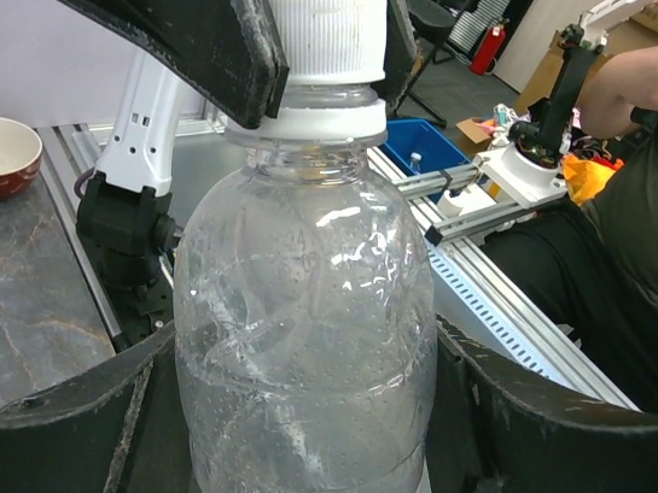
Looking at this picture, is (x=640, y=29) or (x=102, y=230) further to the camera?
(x=640, y=29)

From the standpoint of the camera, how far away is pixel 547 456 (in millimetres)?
61

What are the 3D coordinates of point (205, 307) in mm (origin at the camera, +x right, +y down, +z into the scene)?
(-24, 12, 89)

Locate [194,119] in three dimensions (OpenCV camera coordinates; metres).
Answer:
(-0.234, -0.220, 0.815)

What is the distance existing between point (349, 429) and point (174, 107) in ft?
1.346

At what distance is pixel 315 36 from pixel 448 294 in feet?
2.287

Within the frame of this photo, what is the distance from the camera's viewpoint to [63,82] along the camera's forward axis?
65.7cm

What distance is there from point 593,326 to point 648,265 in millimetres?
150

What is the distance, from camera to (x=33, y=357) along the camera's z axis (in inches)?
18.01

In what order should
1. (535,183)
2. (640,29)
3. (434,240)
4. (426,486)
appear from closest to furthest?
(426,486), (434,240), (535,183), (640,29)

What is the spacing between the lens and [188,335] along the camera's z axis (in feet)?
0.300

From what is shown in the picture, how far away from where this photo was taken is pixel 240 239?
0.088 m

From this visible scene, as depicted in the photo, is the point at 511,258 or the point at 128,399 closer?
the point at 128,399

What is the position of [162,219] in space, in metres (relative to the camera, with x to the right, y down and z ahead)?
(-0.167, -0.027, 0.470)

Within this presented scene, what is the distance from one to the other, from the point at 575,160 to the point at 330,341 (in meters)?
2.362

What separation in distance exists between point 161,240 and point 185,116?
410 mm

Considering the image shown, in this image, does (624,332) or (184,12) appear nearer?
(184,12)

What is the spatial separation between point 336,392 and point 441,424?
36 mm

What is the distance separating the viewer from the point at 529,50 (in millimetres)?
3742

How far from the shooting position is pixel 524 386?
8.3 cm

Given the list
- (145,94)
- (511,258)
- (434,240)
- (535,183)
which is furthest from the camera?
(535,183)

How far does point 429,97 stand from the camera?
326.9cm

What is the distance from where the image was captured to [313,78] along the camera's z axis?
3.05 inches
